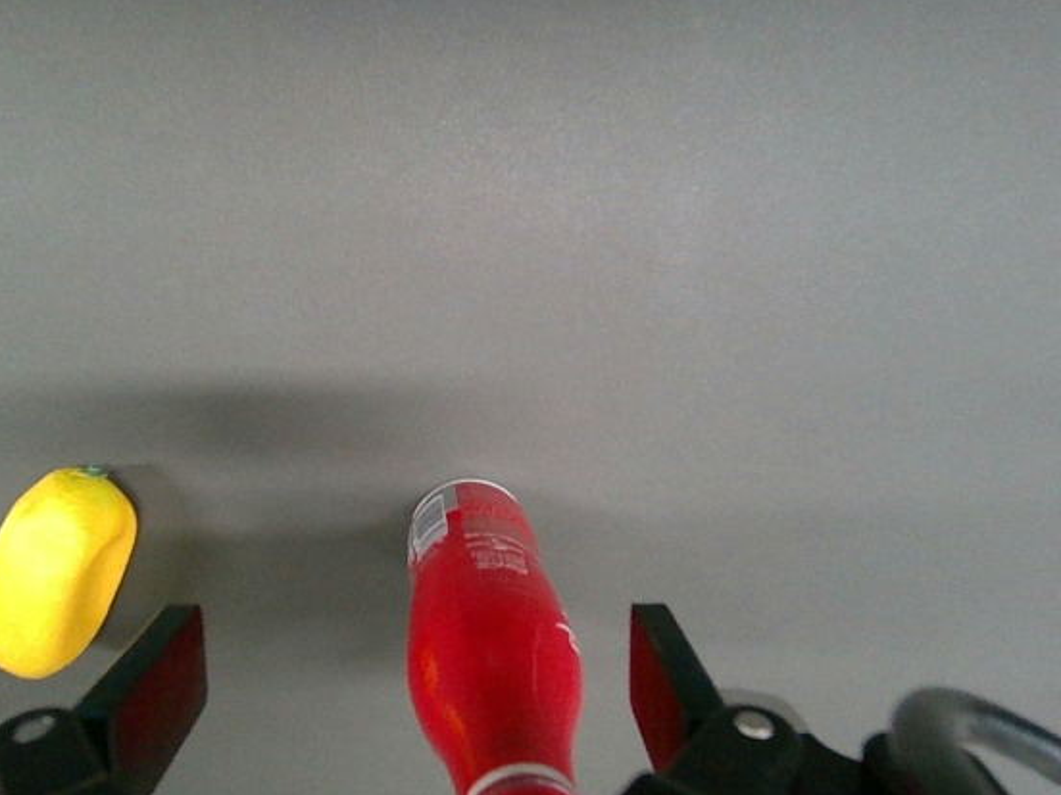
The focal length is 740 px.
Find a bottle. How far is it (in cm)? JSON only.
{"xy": [494, 667], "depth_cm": 18.8}
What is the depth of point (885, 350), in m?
0.320
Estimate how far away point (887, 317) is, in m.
0.318
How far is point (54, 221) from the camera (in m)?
0.285
